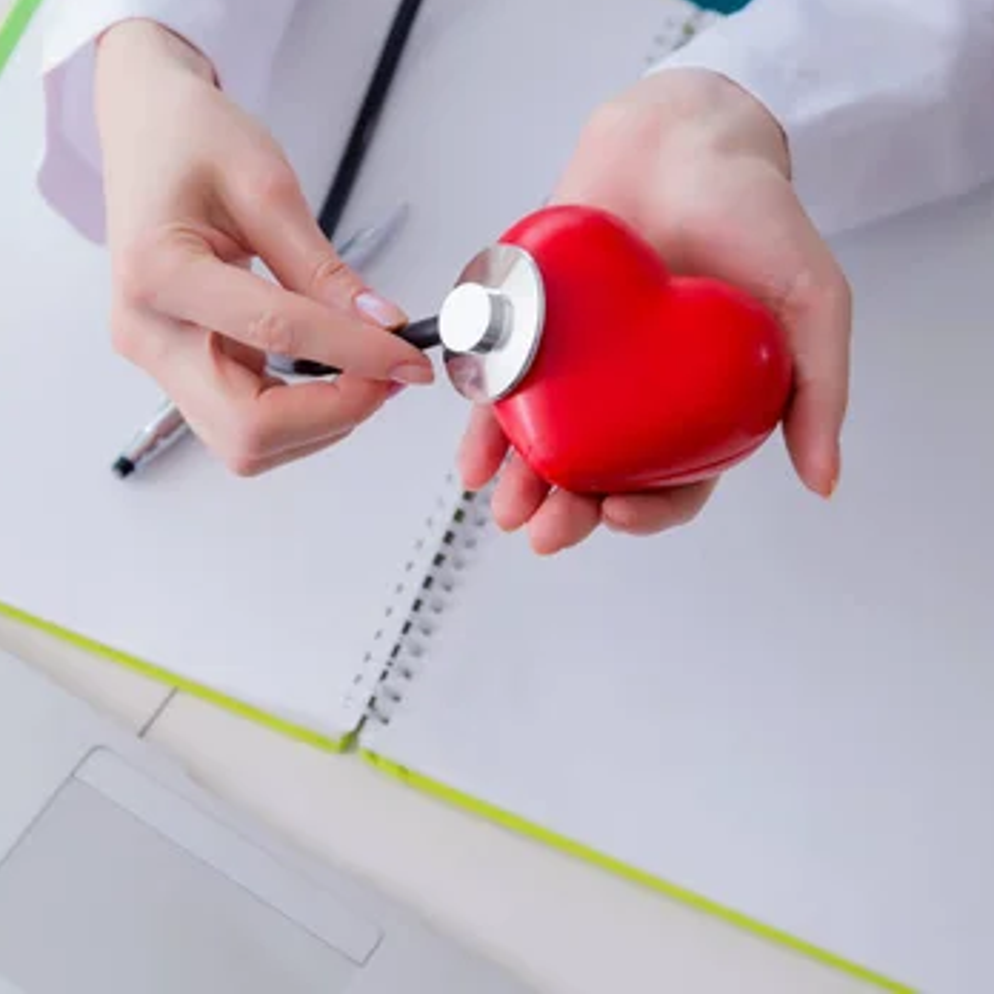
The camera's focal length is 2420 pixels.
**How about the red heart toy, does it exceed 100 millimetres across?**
no

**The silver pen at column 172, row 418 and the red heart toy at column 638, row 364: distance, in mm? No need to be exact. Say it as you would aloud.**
one hundred eighty-four millimetres

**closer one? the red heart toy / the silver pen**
the red heart toy

